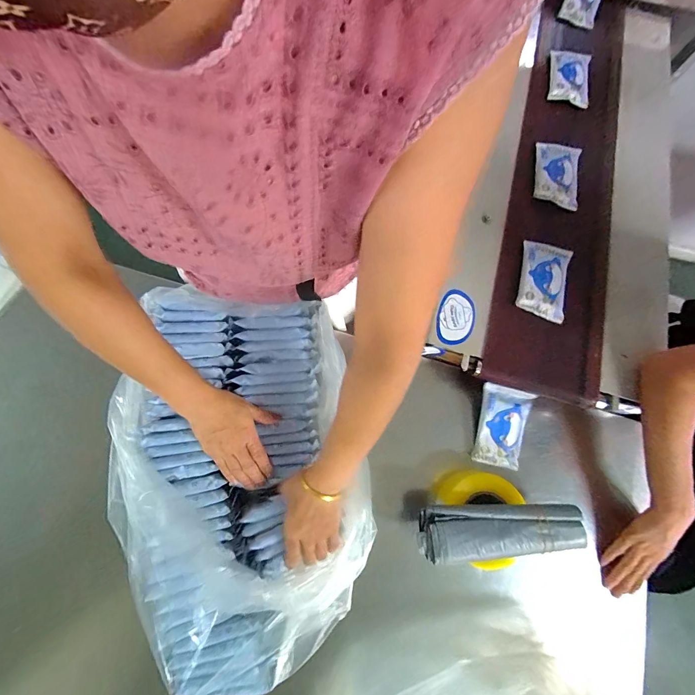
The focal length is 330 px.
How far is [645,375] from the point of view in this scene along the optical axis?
0.57m

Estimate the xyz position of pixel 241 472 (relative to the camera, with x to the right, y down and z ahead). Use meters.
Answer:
(-0.156, 0.184, 0.489)

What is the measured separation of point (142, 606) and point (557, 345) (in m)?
0.75

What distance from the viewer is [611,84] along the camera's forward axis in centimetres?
73.0

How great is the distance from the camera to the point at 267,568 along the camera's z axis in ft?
1.53

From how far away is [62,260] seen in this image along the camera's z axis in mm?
307

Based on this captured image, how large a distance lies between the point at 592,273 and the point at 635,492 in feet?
1.36

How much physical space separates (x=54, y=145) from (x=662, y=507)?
0.85 meters

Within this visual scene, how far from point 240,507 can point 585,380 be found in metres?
0.62

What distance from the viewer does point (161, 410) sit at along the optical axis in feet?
1.73

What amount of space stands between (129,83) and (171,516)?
0.51m

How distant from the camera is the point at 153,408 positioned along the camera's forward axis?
0.52 m

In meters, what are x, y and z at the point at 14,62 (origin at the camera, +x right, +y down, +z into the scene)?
(-0.181, -0.155, 0.178)

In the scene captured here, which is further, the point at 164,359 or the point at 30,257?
the point at 164,359

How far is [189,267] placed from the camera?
350 millimetres

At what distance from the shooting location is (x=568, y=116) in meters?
0.69

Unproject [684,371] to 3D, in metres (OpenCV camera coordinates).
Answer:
(0.537, 0.039, 0.531)

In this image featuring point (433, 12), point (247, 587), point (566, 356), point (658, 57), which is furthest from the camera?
point (658, 57)

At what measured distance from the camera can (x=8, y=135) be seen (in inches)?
8.99

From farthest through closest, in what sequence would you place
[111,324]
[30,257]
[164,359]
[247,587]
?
[247,587], [164,359], [111,324], [30,257]

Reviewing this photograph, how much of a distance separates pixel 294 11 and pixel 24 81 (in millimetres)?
163

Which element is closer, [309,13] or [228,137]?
[309,13]
